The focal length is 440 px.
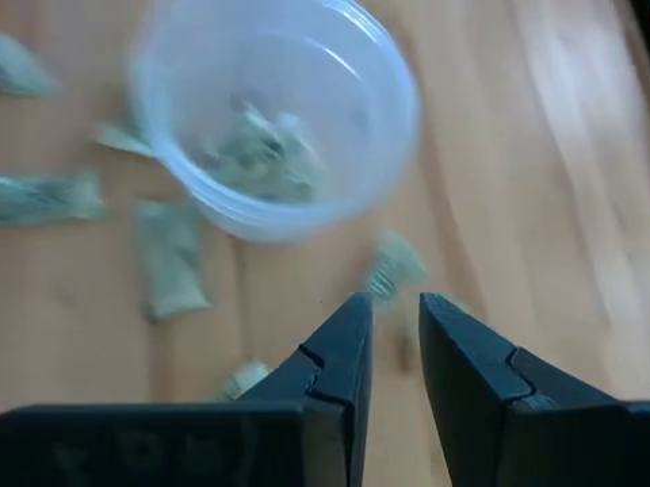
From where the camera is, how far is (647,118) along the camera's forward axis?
33.4 cm

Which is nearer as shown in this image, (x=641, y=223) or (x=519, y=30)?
(x=641, y=223)

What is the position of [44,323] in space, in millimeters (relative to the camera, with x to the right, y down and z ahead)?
(-123, 36, 204)

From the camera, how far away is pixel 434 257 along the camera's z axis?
0.258 meters

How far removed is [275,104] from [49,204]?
0.383 feet

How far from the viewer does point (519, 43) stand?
321mm

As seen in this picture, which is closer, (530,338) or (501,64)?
(530,338)

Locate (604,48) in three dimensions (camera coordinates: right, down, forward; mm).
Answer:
(232, -162, 344)

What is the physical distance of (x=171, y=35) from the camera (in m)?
0.167

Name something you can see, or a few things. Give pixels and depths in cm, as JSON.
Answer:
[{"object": "cup", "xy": [274, 115], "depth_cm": 24.2}]

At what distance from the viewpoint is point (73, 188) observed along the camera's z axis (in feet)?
0.710

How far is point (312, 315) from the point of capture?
232mm

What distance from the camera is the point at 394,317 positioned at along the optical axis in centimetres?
24.2

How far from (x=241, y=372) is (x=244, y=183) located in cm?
9.5

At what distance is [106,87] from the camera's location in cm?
23.9

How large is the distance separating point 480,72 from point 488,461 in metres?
0.299

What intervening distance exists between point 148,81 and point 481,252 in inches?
7.91

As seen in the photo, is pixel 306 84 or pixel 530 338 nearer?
pixel 306 84
